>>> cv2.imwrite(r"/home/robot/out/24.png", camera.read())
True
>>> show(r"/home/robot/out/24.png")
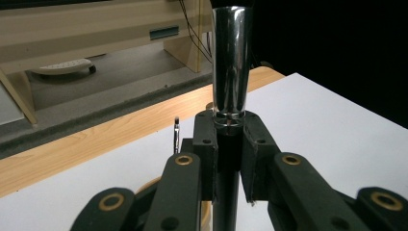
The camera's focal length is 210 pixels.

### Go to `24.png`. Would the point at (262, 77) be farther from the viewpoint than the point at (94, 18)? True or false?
False.

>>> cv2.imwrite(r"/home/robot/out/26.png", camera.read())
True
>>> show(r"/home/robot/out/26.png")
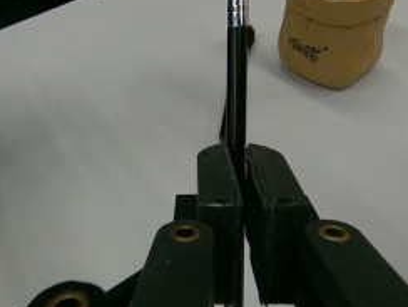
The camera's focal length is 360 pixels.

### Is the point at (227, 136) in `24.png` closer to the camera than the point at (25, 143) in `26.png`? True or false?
True.

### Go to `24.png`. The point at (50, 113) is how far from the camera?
1.305 meters.

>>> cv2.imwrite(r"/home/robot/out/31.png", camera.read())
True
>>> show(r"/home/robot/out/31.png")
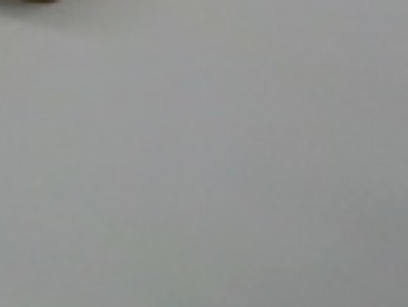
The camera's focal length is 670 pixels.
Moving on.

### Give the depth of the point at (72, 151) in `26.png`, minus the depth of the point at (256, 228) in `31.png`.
0.058 meters.

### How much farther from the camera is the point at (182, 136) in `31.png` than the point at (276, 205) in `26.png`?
0.202 meters.

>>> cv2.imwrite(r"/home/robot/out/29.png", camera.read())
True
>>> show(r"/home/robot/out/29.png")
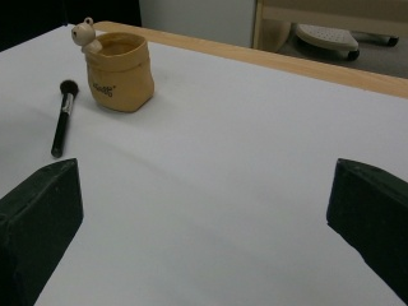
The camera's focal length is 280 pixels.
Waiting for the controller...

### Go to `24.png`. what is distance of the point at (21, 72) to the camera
1.423 meters.

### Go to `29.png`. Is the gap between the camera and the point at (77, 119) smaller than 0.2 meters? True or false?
False.

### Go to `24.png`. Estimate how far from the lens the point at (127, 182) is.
0.288 meters.

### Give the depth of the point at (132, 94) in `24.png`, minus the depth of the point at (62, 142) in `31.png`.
1.224 meters.

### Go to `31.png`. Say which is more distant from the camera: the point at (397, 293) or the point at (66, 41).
The point at (66, 41).

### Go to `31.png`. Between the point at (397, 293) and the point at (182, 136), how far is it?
0.107 meters.

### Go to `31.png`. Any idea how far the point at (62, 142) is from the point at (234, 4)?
0.122 meters.

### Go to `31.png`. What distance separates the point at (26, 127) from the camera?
0.289 meters.

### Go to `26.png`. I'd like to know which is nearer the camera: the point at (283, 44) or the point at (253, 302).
The point at (253, 302).

